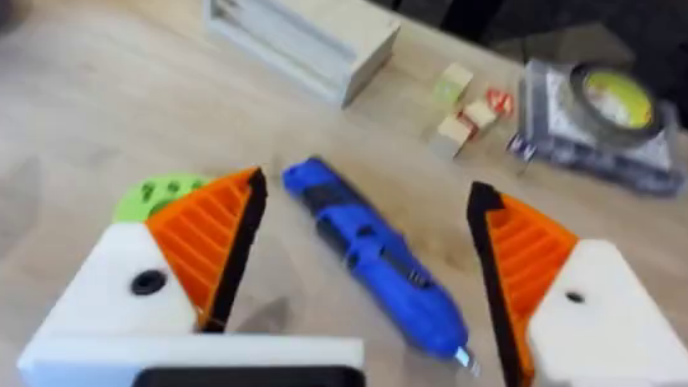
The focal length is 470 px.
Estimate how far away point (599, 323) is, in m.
0.116
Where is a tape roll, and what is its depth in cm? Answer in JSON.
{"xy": [612, 105], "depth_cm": 54.5}
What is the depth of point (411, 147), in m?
0.490
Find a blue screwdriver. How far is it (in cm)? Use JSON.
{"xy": [377, 256], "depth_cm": 36.8}
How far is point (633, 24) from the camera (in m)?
2.398
